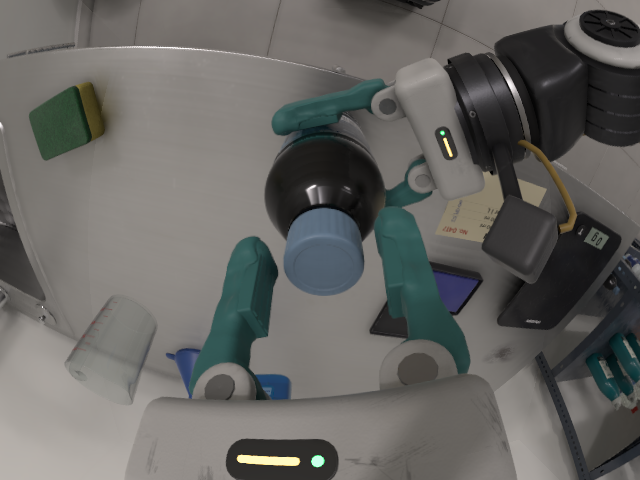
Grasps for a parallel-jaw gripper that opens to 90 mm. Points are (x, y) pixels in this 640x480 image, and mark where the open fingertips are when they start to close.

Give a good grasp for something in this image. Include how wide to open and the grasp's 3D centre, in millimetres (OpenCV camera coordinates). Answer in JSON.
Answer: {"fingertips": [[60, 85], [80, 154]], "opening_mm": 87, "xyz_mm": [-283, -135, 229]}

